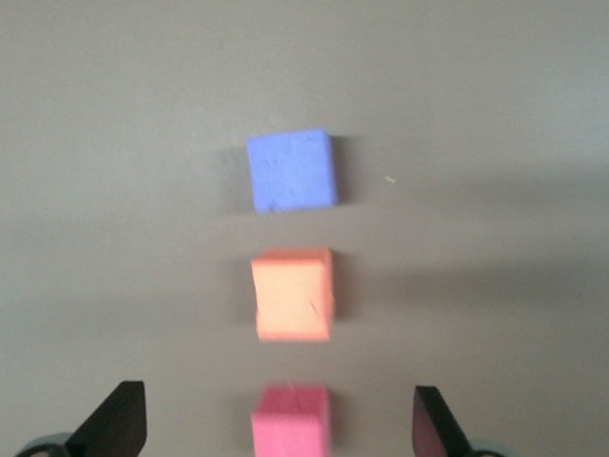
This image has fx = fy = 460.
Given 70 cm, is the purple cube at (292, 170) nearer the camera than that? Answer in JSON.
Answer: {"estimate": true}
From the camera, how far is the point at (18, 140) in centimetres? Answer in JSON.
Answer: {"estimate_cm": 44.6}
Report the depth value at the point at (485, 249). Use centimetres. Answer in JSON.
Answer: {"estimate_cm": 40.0}
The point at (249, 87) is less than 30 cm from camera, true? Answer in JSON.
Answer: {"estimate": false}
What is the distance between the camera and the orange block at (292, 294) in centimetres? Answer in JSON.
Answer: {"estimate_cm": 36.8}
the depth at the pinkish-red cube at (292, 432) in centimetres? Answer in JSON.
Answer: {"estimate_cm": 38.6}
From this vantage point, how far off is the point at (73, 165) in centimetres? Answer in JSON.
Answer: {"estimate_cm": 44.2}
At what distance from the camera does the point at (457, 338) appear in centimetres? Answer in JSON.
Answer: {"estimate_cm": 41.4}
